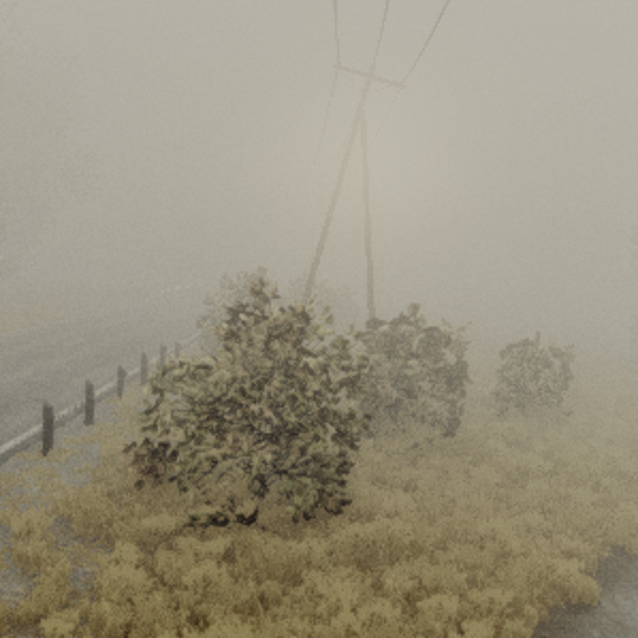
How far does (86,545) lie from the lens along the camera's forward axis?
9.90 metres

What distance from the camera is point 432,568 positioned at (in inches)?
348

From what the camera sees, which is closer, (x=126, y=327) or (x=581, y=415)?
(x=581, y=415)

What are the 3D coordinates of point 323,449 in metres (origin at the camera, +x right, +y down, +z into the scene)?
(0.10, 1.99, 10.30)

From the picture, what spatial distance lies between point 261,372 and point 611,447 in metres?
10.00

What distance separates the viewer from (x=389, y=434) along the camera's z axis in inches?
654

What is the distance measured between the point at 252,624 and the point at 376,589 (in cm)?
243

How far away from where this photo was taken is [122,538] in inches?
386

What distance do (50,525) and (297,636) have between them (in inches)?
166

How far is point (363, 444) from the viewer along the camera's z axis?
14.6 m

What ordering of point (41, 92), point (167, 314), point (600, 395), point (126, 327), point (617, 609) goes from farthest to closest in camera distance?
1. point (41, 92)
2. point (167, 314)
3. point (126, 327)
4. point (600, 395)
5. point (617, 609)

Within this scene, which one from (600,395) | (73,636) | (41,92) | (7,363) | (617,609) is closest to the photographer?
(73,636)

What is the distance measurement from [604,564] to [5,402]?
551 inches

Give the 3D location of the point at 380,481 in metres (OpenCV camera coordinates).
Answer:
(1.27, 3.23, 13.37)

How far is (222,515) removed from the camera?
980 centimetres

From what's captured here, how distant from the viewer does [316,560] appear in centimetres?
938

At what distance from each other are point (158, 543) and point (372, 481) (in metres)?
4.64

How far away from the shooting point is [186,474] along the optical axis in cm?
1231

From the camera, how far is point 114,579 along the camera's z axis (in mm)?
8187

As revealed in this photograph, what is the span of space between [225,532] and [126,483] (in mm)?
1896

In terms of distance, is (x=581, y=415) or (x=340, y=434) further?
(x=581, y=415)

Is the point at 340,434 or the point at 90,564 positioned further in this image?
the point at 340,434
